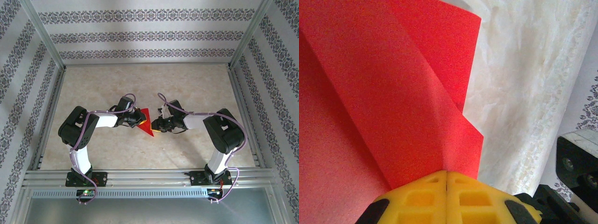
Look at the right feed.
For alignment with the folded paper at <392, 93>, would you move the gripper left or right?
left

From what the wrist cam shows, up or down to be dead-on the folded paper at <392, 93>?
up

